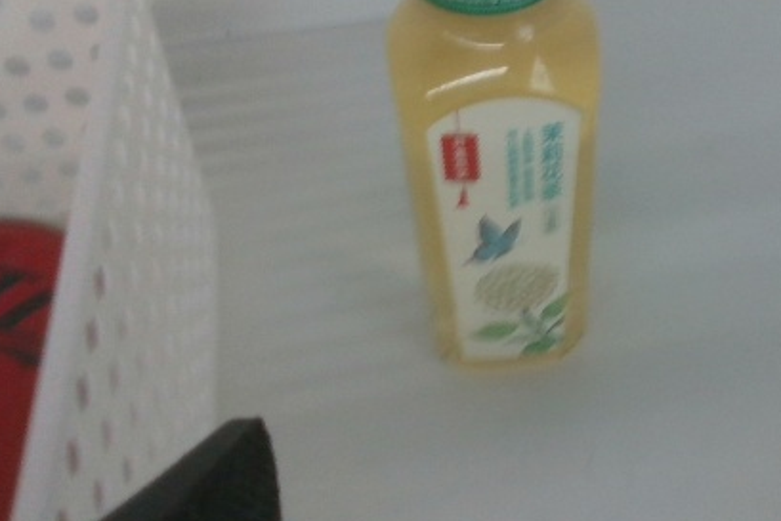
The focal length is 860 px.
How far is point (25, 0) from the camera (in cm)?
30.4
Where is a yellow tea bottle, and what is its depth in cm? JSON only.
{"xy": [491, 31], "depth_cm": 22.9}
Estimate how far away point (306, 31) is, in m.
0.495
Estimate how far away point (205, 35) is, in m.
0.485
